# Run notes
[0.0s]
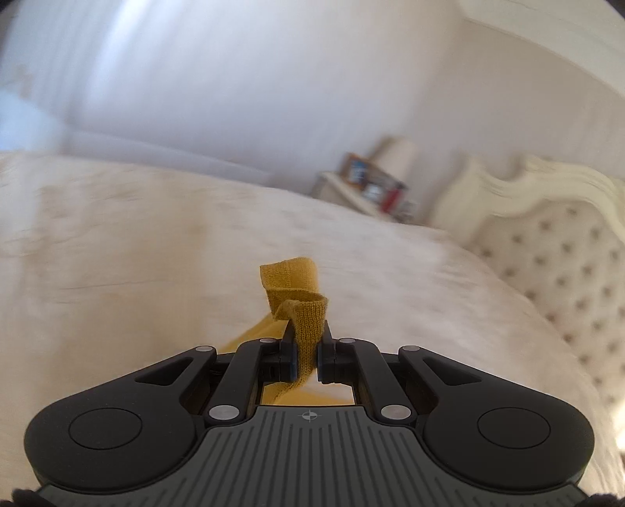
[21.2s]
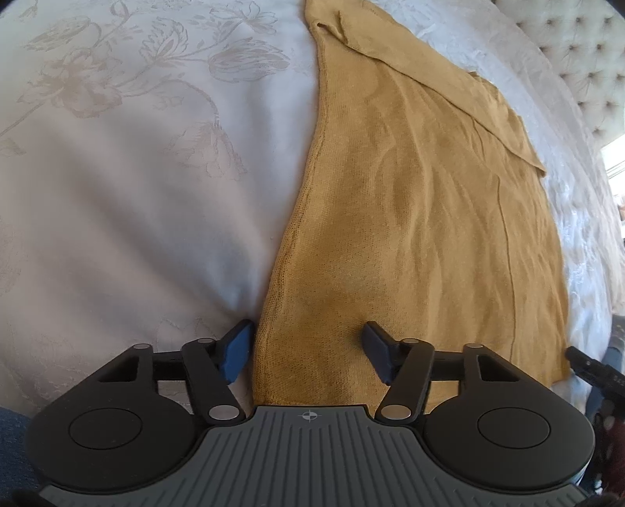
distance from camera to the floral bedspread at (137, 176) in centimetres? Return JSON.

{"value_cm": 11.9}

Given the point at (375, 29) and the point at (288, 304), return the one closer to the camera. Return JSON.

{"value": "point at (288, 304)"}

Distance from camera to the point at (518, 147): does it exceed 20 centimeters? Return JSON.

{"value": true}

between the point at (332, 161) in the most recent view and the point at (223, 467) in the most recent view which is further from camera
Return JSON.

{"value": "point at (332, 161) in the most recent view"}

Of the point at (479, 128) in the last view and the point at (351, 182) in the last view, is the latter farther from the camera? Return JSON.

{"value": false}

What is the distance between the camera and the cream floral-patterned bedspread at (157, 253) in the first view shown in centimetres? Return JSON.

{"value_cm": 33.1}

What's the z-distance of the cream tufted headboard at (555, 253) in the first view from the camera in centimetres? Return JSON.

{"value_cm": 97.1}

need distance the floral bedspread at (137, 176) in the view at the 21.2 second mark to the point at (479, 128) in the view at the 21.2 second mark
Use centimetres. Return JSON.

{"value_cm": 33.5}

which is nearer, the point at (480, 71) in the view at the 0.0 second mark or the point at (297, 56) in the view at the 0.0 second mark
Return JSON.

{"value": "point at (297, 56) in the view at the 0.0 second mark"}

